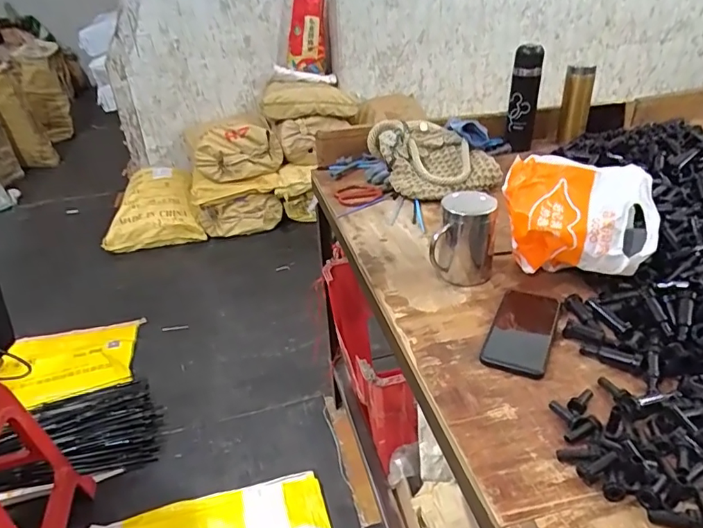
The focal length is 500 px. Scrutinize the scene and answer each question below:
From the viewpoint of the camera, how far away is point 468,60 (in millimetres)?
2504

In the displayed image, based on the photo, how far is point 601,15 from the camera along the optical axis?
2.432 metres

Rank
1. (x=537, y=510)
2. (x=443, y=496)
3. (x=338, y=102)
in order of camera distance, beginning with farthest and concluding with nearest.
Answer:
(x=338, y=102), (x=443, y=496), (x=537, y=510)

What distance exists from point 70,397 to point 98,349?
0.650 ft

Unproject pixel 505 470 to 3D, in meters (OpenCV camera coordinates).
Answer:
(0.146, 0.195, 0.476)

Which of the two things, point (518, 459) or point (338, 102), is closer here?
point (518, 459)

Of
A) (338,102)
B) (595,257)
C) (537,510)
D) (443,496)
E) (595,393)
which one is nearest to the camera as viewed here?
(537,510)

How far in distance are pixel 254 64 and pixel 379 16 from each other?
63.4cm

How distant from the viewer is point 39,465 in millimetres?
1254

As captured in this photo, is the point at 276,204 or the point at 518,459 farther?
the point at 276,204

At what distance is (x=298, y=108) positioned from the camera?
7.093 feet

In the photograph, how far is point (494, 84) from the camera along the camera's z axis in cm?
260.4

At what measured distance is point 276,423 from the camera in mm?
1436

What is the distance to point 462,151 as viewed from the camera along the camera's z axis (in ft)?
3.378

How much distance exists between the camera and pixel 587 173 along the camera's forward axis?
0.699 meters

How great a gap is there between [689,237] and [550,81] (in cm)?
211.6

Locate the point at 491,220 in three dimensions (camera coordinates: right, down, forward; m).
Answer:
(0.192, -0.059, 0.693)

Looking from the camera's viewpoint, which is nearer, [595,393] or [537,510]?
[537,510]

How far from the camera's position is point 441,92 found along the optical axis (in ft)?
8.441

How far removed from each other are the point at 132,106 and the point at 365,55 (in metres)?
1.162

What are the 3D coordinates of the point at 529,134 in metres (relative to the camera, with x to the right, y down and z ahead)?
(0.412, -0.299, 1.169)

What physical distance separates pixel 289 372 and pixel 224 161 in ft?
3.198

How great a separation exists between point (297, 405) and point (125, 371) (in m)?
0.604
